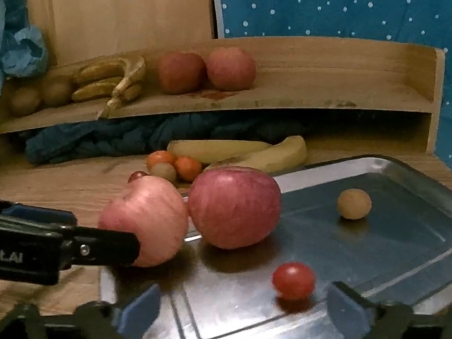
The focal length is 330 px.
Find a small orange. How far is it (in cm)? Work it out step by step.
Position in the image: (161, 156)
Edge pixels: (146, 163), (173, 155)
Size in pixels = √((173 - 146)² + (163 - 155)²) = 28 px
Physical size ≈ 3.2 cm
Depth = focal length × physical size / size in pixels = 330 × 3.2 / 28 = 37.7 cm
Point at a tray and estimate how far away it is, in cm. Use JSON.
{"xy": [423, 244], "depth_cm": 22.7}
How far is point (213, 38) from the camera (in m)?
0.46
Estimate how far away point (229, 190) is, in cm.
21.7
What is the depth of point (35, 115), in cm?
44.6
